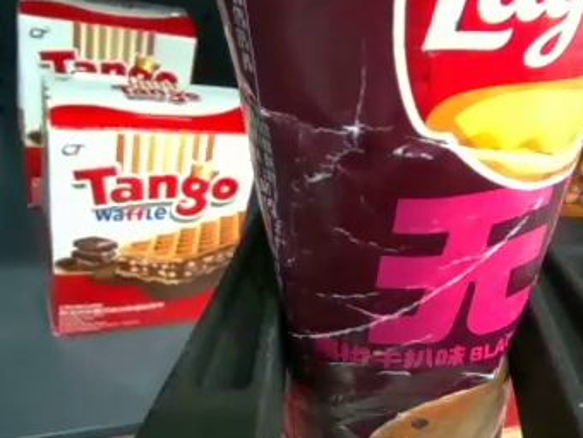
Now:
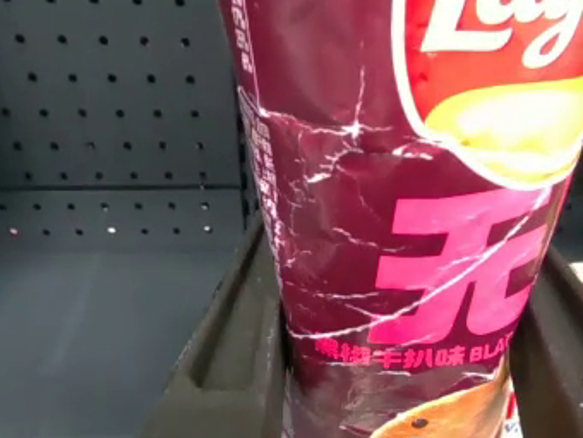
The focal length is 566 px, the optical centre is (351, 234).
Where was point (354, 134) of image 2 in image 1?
moved
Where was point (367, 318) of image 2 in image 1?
moved
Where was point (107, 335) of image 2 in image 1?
out of view
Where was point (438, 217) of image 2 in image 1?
moved
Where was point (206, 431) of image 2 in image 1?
on the gripper
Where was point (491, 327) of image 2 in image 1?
on the gripper
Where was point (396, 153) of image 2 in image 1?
moved
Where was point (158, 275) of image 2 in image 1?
out of view
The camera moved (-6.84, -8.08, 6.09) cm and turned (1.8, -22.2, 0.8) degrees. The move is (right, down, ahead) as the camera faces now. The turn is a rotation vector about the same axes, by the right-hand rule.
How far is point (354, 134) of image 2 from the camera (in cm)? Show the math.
Same point in image 1: it moved, so can't triangulate
Estimated depth: about 6.4 cm
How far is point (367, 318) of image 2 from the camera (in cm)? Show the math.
Same point in image 1: it moved, so can't triangulate
Estimated depth: about 8.2 cm
